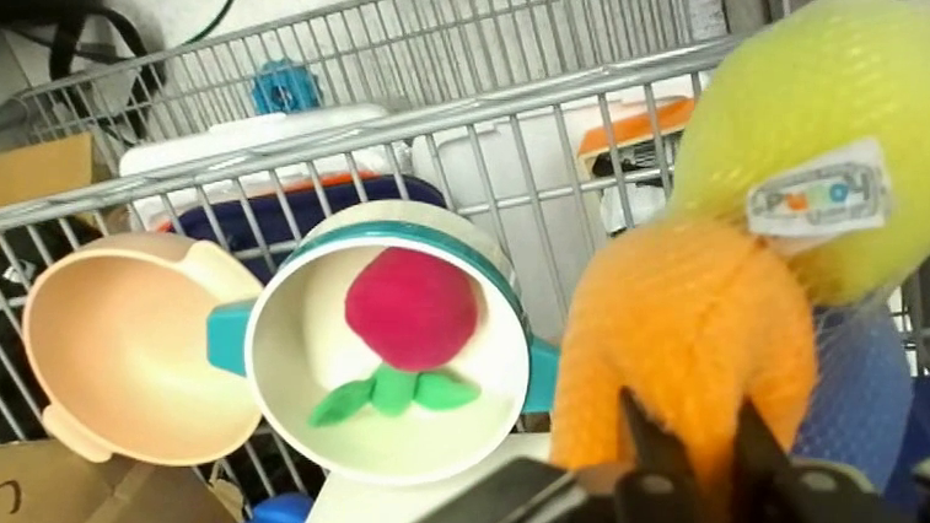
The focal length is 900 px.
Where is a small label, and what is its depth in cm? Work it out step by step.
Pixel: (821, 197)
Opposite edges: (748, 227), (888, 177)
Size in the image = √((888 - 748)² + (227 - 177)²) = 149 px
Actual size ≈ 2.6 cm
Depth = focal length · actual size / size in the image = 900 · 2.6 / 149 = 15.7 cm
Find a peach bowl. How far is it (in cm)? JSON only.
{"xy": [130, 356], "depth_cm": 47.6}
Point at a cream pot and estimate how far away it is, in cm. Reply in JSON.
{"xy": [327, 443], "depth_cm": 43.0}
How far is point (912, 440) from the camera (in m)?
0.378
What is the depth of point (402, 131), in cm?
41.2
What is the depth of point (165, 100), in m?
1.151
